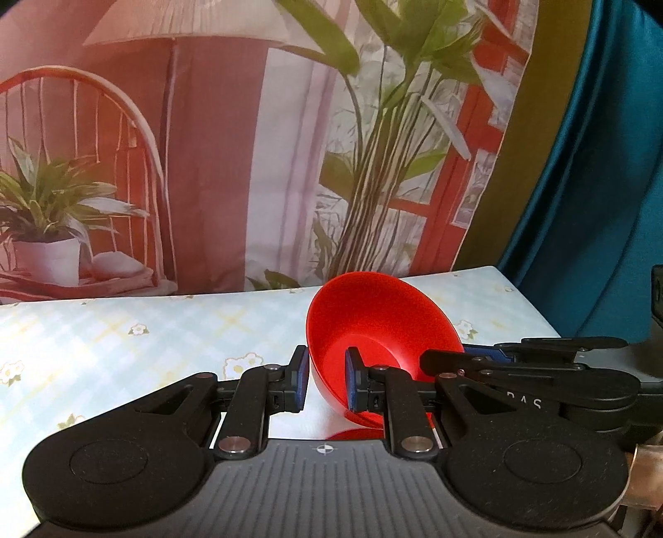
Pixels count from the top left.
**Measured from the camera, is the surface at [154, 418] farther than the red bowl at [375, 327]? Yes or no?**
no

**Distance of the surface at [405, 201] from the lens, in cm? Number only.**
46.6

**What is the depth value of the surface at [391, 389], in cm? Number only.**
8.8

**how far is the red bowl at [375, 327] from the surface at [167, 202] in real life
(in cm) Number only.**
31.9

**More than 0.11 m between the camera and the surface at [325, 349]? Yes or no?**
yes

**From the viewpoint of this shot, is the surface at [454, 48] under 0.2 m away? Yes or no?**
no

